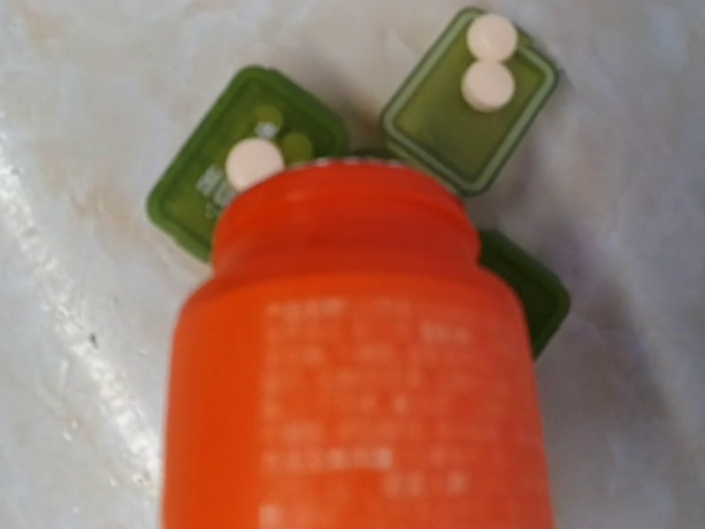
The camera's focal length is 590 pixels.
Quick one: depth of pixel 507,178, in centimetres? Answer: About 14.5 centimetres
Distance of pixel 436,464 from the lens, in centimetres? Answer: About 5.5 centimetres
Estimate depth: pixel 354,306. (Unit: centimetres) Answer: About 6.1 centimetres
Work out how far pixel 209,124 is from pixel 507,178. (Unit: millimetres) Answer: About 74 millimetres
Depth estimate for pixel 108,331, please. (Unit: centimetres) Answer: About 14.2 centimetres
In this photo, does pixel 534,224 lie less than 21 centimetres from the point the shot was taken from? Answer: Yes
